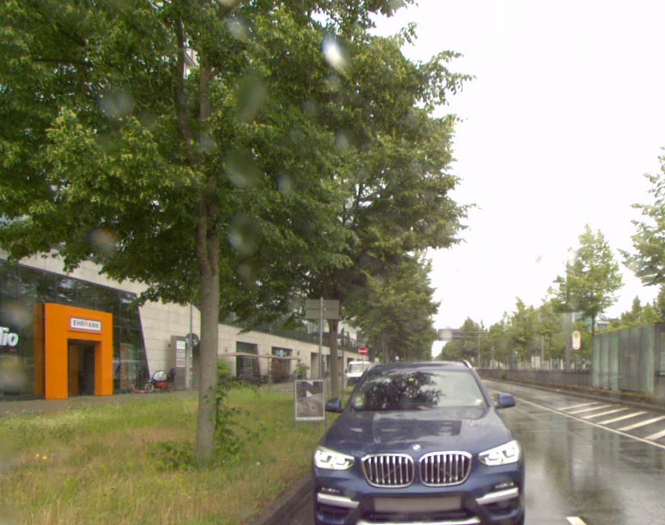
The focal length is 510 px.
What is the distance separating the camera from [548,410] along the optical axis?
17409 millimetres

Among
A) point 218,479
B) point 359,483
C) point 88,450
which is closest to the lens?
point 359,483

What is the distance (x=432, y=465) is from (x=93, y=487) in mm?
4813

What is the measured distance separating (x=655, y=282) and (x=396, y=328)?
24.4 m

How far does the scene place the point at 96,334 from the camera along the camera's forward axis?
2661 cm

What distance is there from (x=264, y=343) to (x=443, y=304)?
2169 centimetres

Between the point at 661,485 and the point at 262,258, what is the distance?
7.65 m

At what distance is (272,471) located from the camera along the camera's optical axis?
6.98 m

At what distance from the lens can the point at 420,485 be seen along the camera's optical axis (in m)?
3.49

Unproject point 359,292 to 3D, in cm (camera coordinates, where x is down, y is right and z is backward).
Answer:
(101, 104, -1730)

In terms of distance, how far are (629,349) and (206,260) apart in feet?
58.7

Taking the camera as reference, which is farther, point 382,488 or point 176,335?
point 176,335

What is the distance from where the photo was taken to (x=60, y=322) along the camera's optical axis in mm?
24496

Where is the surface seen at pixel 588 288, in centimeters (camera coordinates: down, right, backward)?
(105, 1253, -2351)

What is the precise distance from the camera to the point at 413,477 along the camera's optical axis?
356cm

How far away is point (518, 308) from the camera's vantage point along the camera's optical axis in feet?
145

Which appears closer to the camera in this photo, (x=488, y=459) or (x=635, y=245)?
(x=488, y=459)

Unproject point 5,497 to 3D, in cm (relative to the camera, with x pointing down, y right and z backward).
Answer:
(259, -347, -598)

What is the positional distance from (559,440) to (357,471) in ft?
27.7

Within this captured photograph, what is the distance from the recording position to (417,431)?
185 inches

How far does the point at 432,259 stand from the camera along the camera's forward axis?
3727 cm

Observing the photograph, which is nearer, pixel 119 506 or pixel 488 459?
pixel 488 459

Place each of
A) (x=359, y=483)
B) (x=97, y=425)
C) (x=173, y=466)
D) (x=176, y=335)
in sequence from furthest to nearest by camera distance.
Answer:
(x=176, y=335)
(x=97, y=425)
(x=173, y=466)
(x=359, y=483)
